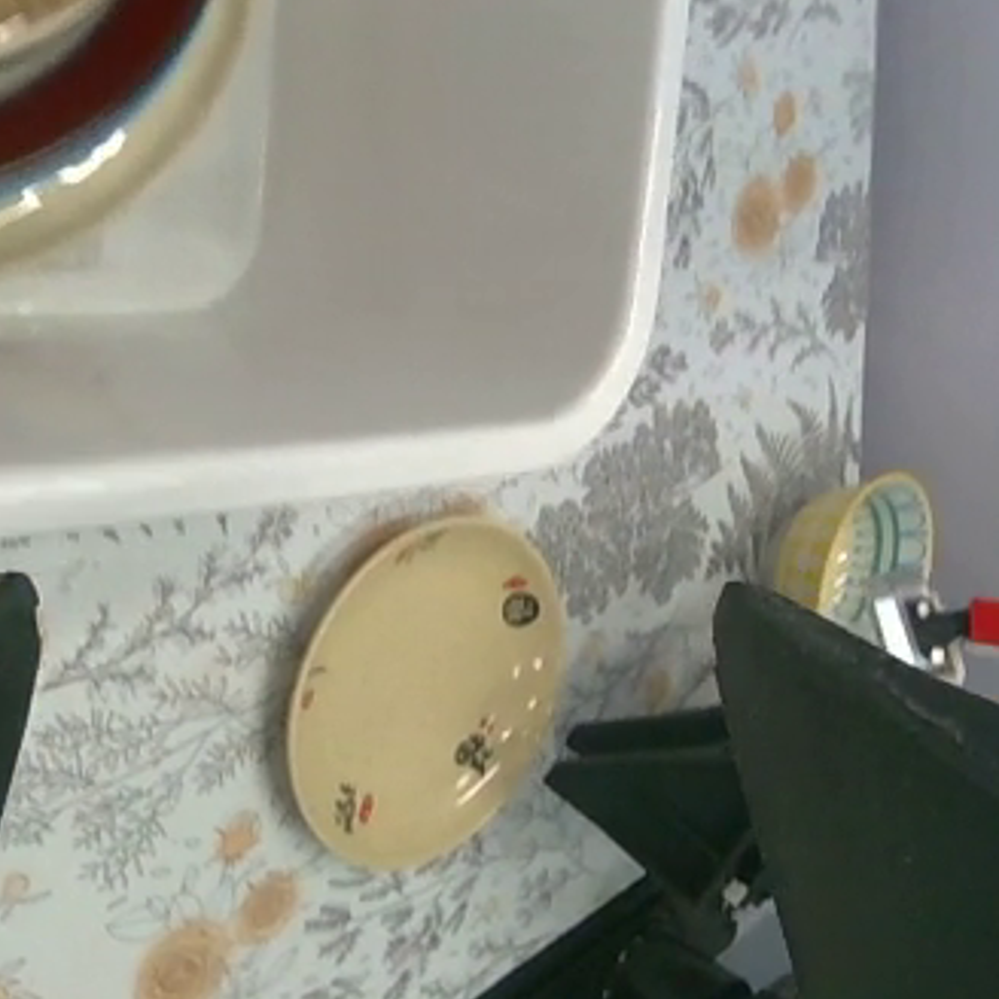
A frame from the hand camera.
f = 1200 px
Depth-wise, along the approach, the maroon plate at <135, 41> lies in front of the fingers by 0.176 m.
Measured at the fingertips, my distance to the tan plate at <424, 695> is 0.373 m.
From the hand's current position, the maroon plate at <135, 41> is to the left.
